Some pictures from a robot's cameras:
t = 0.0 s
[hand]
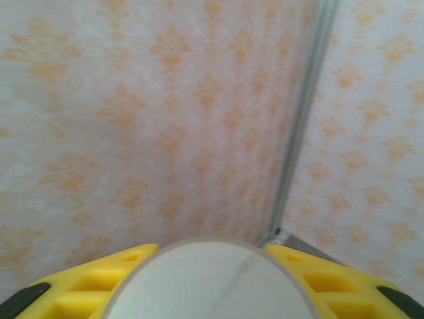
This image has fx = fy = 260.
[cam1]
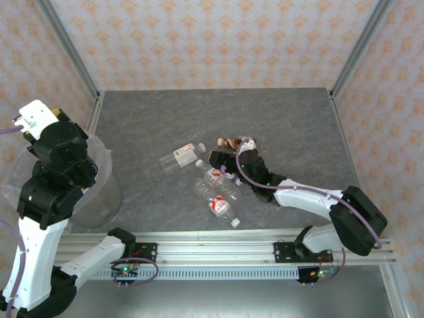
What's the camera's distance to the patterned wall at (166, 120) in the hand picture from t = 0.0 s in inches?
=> 14 inches.
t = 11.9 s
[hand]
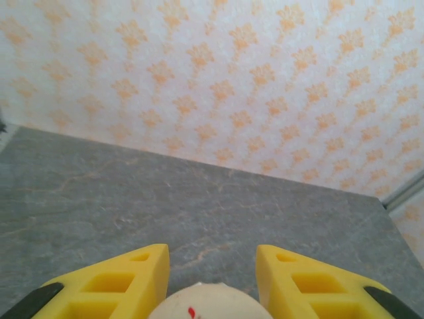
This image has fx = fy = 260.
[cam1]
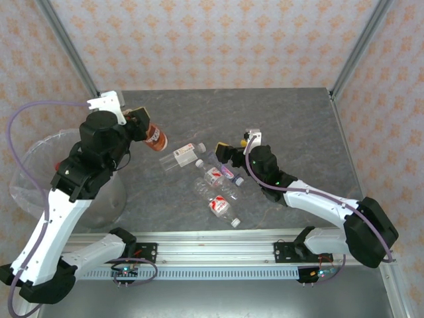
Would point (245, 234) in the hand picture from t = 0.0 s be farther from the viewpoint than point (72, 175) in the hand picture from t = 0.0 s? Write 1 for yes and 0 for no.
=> 1
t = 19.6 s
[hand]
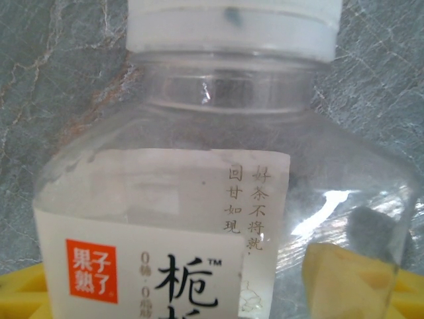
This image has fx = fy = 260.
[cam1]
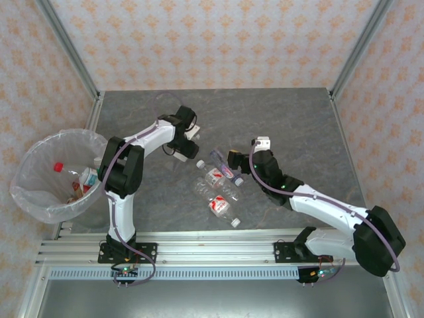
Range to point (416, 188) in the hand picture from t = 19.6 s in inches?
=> 4 inches.
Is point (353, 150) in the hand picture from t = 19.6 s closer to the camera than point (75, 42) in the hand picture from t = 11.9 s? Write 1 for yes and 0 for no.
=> 1
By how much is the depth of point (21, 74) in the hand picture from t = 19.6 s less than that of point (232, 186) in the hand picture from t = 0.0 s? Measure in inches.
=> 18 inches.
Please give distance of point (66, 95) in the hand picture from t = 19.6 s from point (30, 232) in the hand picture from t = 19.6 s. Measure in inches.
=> 3 inches.
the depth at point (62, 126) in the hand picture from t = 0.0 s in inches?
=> 10 inches.
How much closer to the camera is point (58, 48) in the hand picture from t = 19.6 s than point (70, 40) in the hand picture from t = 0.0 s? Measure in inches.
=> 5 inches.
